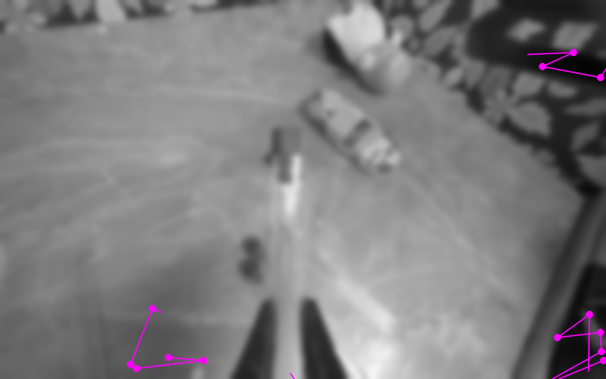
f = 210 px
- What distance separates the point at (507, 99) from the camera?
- 44.5 centimetres
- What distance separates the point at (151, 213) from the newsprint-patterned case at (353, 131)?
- 26.6 centimetres
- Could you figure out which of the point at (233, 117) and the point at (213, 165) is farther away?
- the point at (233, 117)
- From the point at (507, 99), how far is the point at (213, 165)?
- 59.8 centimetres
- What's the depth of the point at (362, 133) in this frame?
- 29.6 centimetres
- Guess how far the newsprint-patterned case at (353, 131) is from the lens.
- 29.8 centimetres
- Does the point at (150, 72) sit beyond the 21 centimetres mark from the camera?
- yes
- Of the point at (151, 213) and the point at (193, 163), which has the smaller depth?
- the point at (151, 213)
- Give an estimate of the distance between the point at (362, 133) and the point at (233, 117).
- 18.8 centimetres
